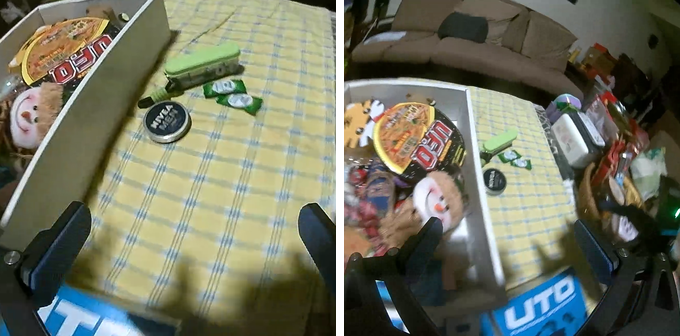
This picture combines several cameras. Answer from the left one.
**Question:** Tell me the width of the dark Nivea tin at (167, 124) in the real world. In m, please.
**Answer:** About 0.056 metres

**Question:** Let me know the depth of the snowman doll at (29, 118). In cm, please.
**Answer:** About 23.2 centimetres

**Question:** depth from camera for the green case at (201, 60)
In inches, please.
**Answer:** About 12.8 inches

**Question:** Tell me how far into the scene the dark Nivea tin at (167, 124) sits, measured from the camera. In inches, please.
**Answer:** About 12.1 inches

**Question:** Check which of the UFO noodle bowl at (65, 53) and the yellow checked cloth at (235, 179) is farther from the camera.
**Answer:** The UFO noodle bowl

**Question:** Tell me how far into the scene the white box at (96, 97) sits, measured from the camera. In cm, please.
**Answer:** About 26.6 centimetres

